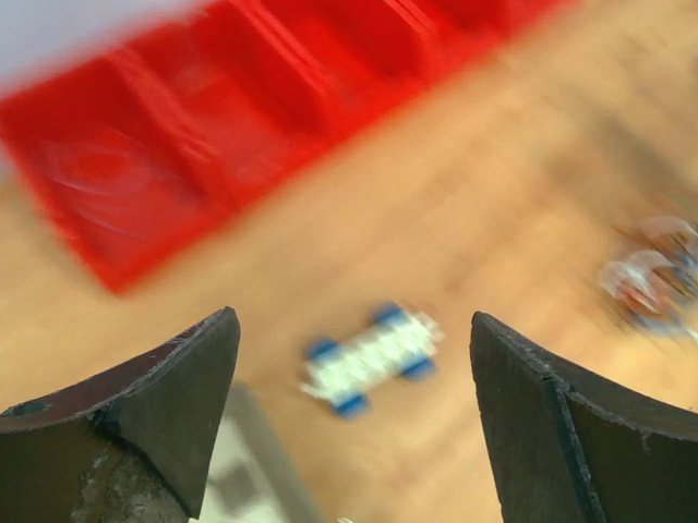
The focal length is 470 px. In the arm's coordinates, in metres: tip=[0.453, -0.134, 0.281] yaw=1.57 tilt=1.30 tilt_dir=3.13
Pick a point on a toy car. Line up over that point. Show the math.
Toy car: at (390, 351)
Spot straight below the gripper: (337, 412)
Gap right in the picture ≈ 0.043 m
Gap up in the picture ≈ 0.046 m
Picture right, in the arm's axes = (cos(yaw), sin(yaw)) = (cos(1.57), sin(1.57)) = (0.001, 1.000)
Picture up, in the arm's axes = (-sin(yaw), cos(yaw)) = (-1.000, 0.001)
Move = gap right * picture right + gap up * picture up = 0.043 * (0.001, 1.000) + 0.046 * (-1.000, 0.001) = (-0.046, 0.043) m
Goal = tip + move = (0.453, -0.134) + (-0.046, 0.043) = (0.407, -0.091) m
Length of the move = sqrt((-0.046)^2 + 0.043^2) = 0.063 m
Lined up before moving (within 0.02 m)? 0.063 >= 0.02, so no
